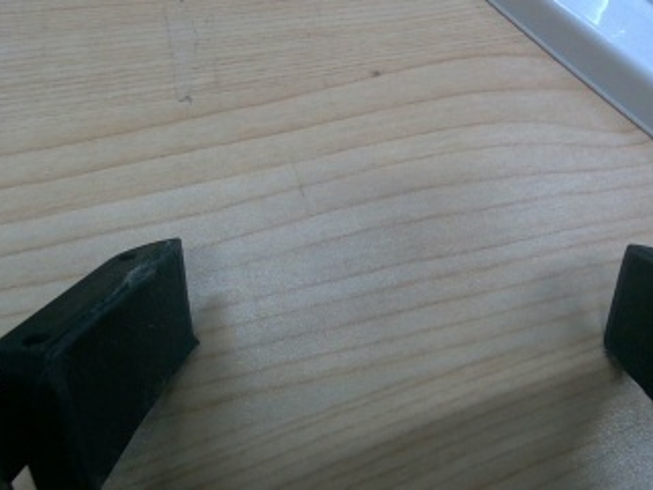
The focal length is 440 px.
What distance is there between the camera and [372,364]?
0.09m

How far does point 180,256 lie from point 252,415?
0.115 ft

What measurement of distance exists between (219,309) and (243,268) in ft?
0.04

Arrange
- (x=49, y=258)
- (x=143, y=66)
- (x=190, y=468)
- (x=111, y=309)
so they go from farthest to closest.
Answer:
1. (x=143, y=66)
2. (x=49, y=258)
3. (x=190, y=468)
4. (x=111, y=309)

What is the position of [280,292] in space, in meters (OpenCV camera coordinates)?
(-0.010, 0.011, 0.102)

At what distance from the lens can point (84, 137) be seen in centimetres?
12.4

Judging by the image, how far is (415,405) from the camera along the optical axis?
0.09 metres

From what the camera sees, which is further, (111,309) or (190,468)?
(190,468)

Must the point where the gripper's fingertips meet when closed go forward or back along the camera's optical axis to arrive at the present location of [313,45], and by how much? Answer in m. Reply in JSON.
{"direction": "forward", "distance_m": 0.023}

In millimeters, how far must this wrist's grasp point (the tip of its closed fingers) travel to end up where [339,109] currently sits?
49

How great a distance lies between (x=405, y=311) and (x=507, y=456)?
0.04 metres

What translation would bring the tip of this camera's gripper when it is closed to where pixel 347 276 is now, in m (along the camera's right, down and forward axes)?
(-0.012, 0.000, -0.010)

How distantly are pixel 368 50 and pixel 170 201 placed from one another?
0.241ft

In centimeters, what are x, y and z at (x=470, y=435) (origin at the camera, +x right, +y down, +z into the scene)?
(2.9, 3.8, 8.7)

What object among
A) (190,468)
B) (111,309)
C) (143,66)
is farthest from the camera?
(143,66)

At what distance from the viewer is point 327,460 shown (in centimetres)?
8.6

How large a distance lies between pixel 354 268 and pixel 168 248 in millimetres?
41

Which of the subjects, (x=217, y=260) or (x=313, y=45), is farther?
(x=313, y=45)

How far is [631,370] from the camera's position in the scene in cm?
7.8

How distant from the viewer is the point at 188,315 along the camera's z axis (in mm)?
90

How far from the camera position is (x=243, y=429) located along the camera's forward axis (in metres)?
0.09

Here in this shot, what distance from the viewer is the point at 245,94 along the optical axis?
0.420 ft

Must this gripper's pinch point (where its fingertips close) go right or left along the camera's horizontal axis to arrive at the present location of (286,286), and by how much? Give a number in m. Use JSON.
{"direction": "left", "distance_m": 0.027}

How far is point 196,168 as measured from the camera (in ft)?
0.39

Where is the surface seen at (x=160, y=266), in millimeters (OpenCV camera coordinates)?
(-29, 4, 79)

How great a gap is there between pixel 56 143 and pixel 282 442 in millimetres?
98
